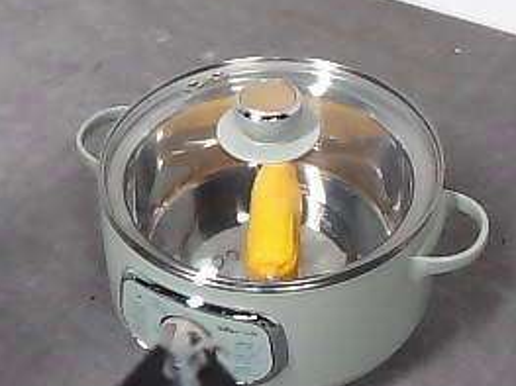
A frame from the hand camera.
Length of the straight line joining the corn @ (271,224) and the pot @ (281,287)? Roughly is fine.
about 10 cm

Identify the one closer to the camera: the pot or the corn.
the pot

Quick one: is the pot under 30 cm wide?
yes

